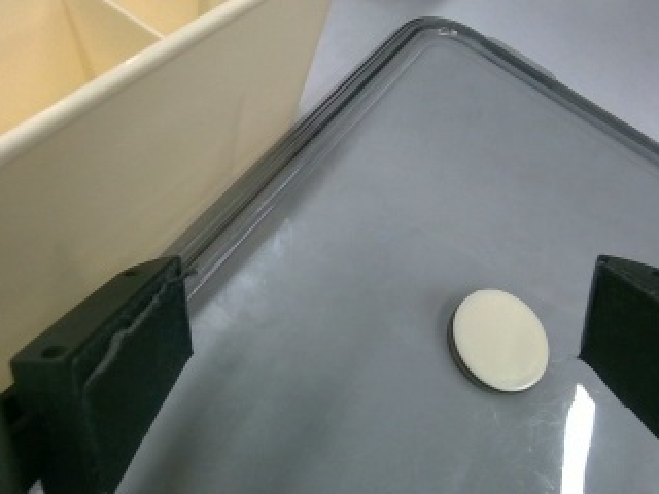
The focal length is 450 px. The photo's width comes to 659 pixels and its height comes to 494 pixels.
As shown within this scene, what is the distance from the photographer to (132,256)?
0.404 ft

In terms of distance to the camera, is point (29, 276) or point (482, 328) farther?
point (482, 328)

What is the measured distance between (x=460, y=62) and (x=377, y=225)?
112mm

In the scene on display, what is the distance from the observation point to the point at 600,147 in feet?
0.708

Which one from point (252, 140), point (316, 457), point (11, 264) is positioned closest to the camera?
point (11, 264)

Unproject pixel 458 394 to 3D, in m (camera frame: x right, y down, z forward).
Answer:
(0.041, 0.047, 0.142)

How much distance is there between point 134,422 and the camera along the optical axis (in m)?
0.070

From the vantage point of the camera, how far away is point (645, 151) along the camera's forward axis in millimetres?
222

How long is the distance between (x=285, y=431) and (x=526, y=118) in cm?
17.9

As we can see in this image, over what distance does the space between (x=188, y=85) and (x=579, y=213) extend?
0.563 ft

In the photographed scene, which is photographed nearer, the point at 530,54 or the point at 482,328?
the point at 482,328

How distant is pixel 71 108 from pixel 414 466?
0.401 ft

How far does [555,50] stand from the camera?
0.247 meters

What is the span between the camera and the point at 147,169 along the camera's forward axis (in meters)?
0.100

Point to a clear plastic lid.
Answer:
(367,206)

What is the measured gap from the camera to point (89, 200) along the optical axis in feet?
0.288

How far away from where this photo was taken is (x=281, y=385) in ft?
0.430

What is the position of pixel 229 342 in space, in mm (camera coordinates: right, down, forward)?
(-30, 28, 133)

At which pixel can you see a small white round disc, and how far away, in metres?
(499, 340), 0.149 metres
